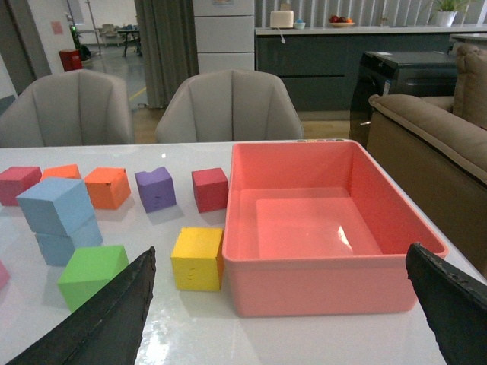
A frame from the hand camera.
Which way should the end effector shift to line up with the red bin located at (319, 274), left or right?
right
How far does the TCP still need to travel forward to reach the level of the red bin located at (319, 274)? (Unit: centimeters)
16.1
